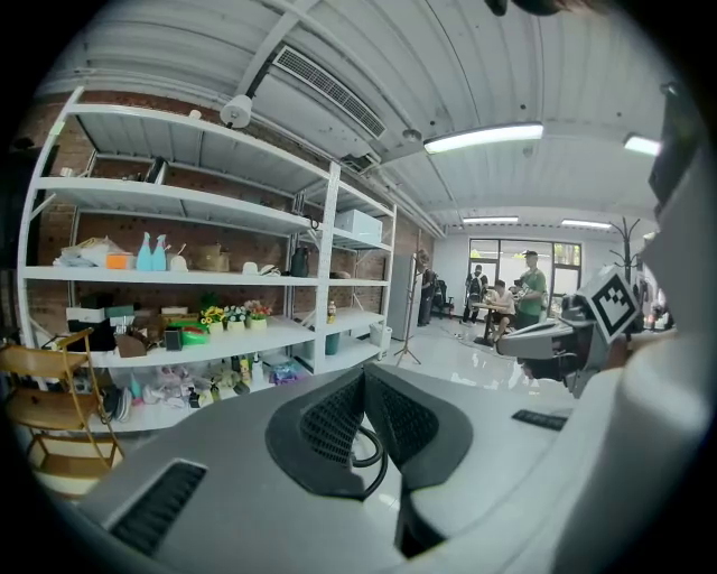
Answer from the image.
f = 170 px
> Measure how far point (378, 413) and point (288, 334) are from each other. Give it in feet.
4.1
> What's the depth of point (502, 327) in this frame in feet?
8.6
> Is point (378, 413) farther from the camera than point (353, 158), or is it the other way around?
point (353, 158)
